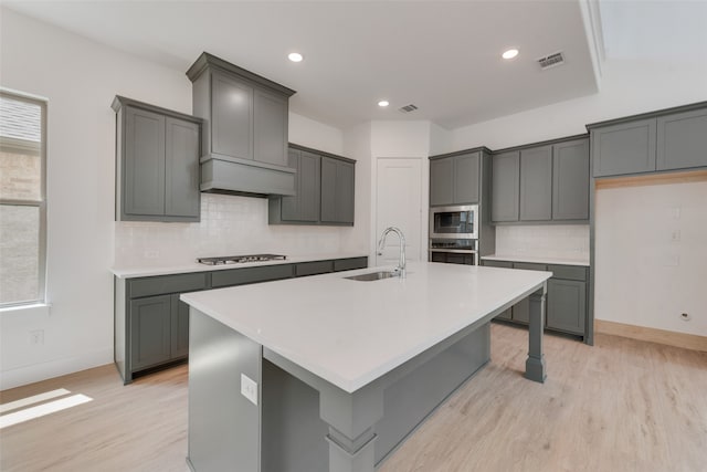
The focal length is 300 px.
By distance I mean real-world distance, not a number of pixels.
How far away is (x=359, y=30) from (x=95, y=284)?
326 centimetres

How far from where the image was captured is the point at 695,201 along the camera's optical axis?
3.18m

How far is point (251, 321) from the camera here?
1147 mm

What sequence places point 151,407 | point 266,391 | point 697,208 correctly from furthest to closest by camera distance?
point 697,208
point 151,407
point 266,391

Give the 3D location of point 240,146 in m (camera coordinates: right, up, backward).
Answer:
(-1.20, 0.95, -3.23)

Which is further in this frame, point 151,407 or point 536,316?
point 536,316

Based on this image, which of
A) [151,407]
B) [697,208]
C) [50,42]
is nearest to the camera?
[151,407]

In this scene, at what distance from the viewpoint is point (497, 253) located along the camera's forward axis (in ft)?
15.0

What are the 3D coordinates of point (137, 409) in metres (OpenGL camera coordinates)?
(-1.50, -1.21, -2.11)

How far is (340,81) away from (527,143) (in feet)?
9.25

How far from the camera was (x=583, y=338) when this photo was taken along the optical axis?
11.2 ft

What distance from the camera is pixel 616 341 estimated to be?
11.4 feet

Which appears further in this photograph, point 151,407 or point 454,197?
point 454,197

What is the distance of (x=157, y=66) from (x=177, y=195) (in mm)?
1362

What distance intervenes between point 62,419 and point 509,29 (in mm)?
4417

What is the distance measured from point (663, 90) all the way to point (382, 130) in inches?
129

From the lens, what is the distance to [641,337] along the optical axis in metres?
3.49

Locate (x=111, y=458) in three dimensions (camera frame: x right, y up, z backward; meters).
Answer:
(-1.33, -1.22, -1.67)

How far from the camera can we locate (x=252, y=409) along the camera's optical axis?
1.14 m

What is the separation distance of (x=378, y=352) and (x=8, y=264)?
10.7 feet

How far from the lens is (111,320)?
2848 mm

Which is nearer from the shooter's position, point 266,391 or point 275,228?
point 266,391

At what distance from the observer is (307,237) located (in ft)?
15.2
